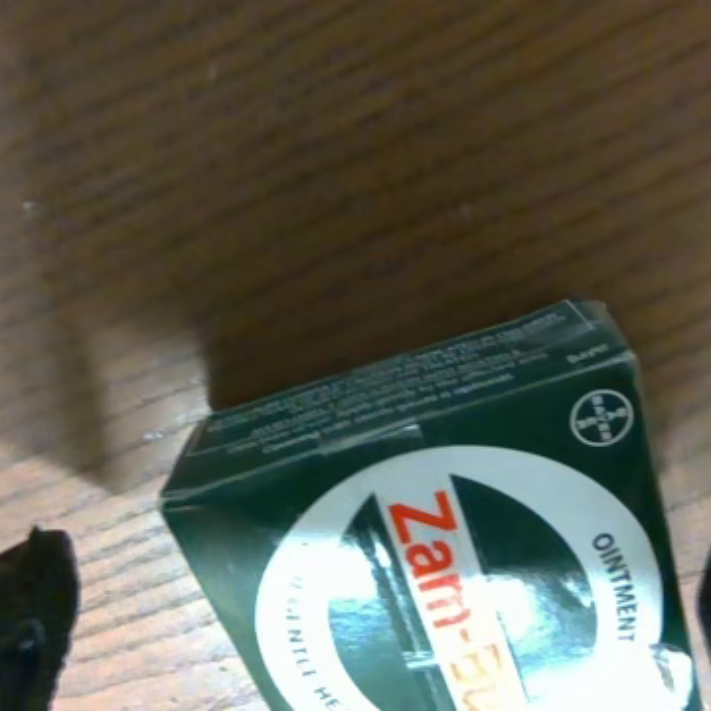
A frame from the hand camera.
Operator: Would you say the end effector should go up or down, in its camera view, to point directly at the dark green box located at (x=413, y=506)?
Robot: Should be up.
